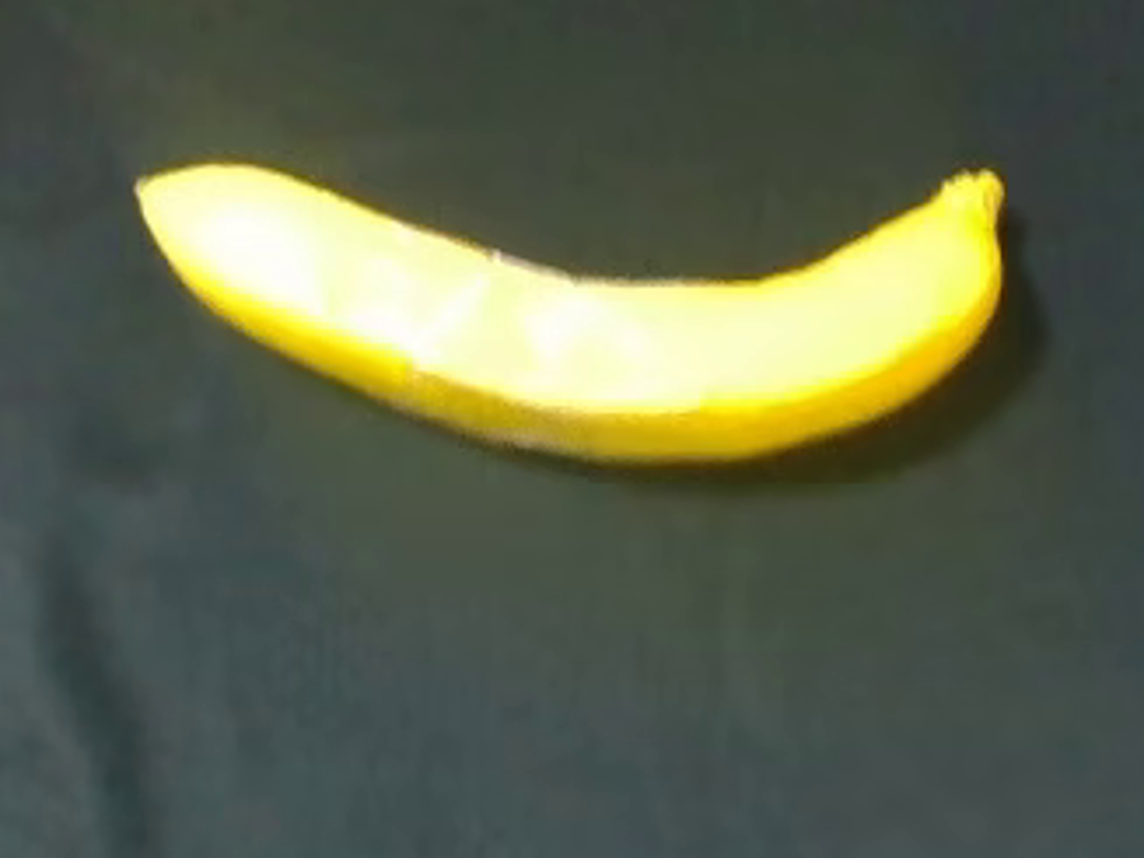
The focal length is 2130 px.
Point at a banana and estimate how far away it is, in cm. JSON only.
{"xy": [512, 351], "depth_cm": 44.0}
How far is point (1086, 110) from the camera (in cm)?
49.5
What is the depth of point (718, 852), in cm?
43.1
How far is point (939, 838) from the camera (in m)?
0.430
